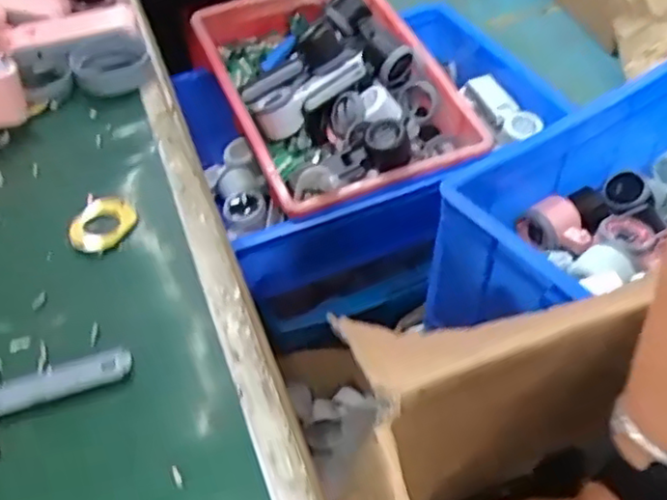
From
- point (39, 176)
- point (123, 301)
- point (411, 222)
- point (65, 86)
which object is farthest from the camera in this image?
point (411, 222)

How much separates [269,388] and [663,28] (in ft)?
5.076

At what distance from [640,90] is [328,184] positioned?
1.314 ft

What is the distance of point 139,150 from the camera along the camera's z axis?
0.452m

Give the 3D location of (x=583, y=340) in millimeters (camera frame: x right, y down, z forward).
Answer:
(131, 47, 349)

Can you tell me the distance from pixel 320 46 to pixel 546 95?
0.353m

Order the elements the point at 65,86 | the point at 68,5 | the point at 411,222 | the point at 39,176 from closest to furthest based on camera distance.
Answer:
1. the point at 39,176
2. the point at 65,86
3. the point at 68,5
4. the point at 411,222

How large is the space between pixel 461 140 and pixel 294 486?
70.1cm

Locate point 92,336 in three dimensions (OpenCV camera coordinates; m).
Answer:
(-0.124, 0.044, 0.339)

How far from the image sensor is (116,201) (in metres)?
0.397

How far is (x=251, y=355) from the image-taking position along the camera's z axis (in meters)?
0.326

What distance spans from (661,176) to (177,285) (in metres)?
0.862

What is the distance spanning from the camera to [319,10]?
1.086m

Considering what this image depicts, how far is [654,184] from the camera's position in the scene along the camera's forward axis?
0.966 meters

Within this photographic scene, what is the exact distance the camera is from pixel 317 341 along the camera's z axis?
86.0cm

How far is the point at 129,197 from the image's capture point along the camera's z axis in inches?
16.20

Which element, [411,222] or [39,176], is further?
[411,222]

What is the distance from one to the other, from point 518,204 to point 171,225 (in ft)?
1.651

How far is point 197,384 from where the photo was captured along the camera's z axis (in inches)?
12.36

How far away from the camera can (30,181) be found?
429 millimetres

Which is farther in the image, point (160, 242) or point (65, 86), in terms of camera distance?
point (65, 86)

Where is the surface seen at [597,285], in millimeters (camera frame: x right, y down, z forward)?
(254, 34, 639)

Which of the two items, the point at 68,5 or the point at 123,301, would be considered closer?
the point at 123,301
